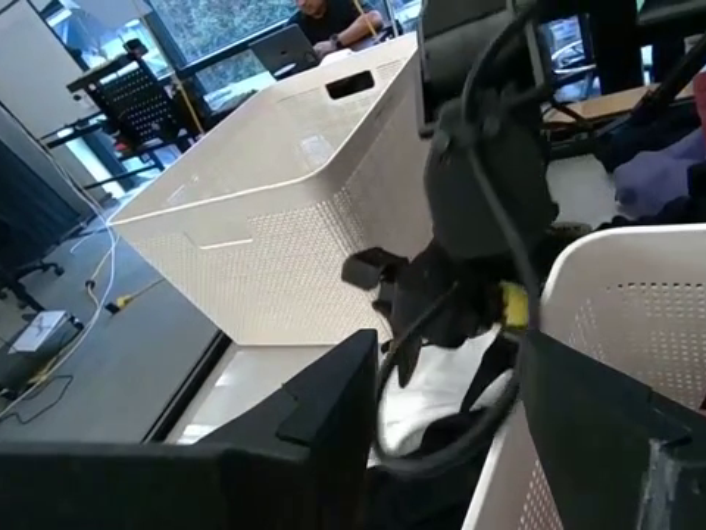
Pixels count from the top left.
Input: farther from camera: the spot at (568,293) or the spot at (244,106)?
Output: That's the spot at (244,106).
Input: Straight-line distance, the spot at (244,106) to the spot at (425,96)? No need to be exact.
Output: They're about 489 millimetres apart.
Input: How far off is the spot at (572,295) from the spot at (562,401)? No need to be exact.
Output: The distance is about 122 millimetres.
Input: Work out how far the spot at (562,401) is from the camera's viewpoint. No need to be exact.
Output: I'd say 77 millimetres.
Input: Which sits closer to the camera, the spot at (425,96) or the spot at (153,340), in this frame?
Output: Looks like the spot at (425,96).
Input: Distance of the spot at (697,171) from the lens? No need to be exact.
Output: Around 378 millimetres.
Input: Report the depth value at the spot at (572,295). No need to be exact.
Output: About 185 millimetres.
